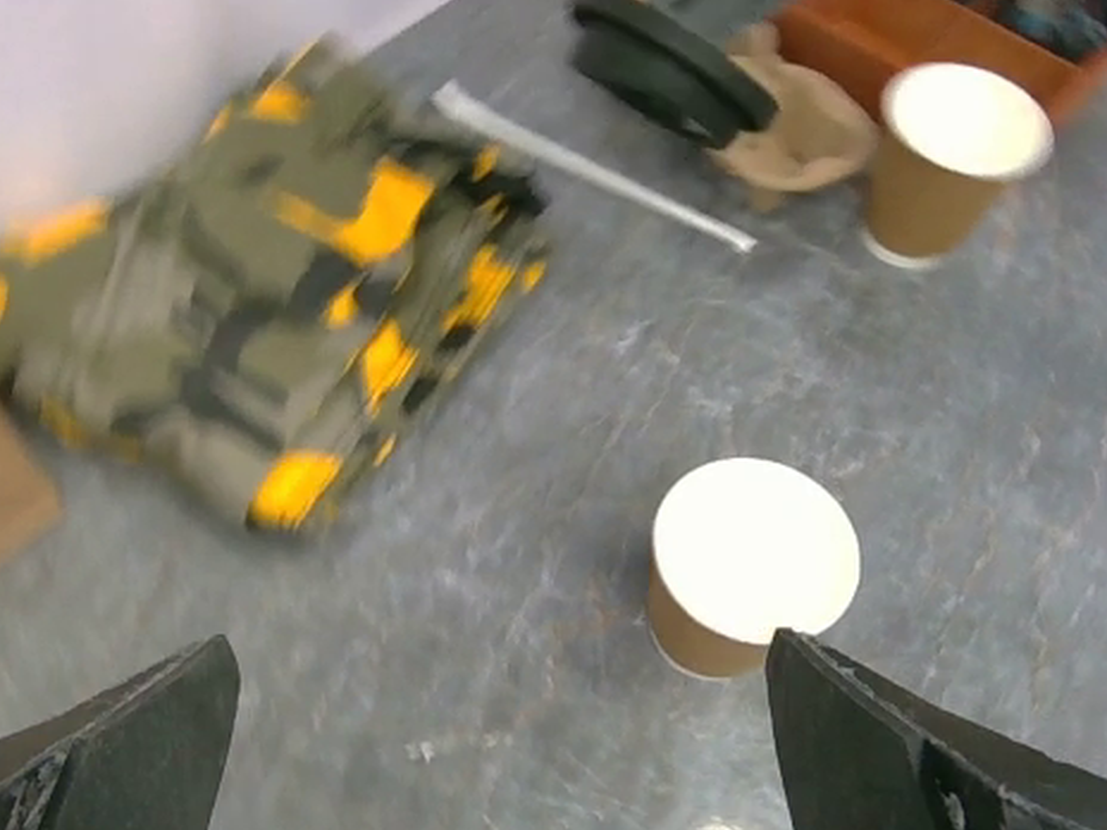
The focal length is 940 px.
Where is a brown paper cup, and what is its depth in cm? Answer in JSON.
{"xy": [965, 132], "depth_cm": 52.7}
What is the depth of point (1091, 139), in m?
0.662
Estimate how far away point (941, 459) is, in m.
0.535
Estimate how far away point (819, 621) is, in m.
0.387
